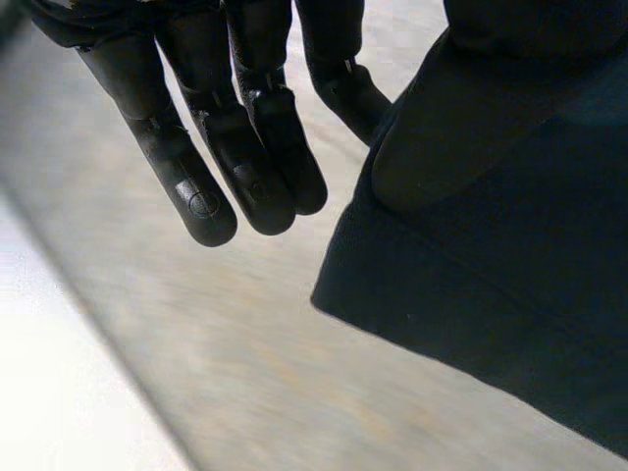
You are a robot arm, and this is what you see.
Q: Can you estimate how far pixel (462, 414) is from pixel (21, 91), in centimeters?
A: Roughly 125.6 centimeters in a straight line.
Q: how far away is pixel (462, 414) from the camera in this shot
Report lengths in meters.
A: Its depth is about 0.512 meters.
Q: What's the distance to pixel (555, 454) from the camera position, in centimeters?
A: Its depth is about 47.0 centimeters.
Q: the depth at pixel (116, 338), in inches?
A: That's 28.8 inches.
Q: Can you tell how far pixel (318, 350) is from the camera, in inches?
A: Around 23.5 inches.
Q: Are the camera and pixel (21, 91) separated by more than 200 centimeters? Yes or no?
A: no
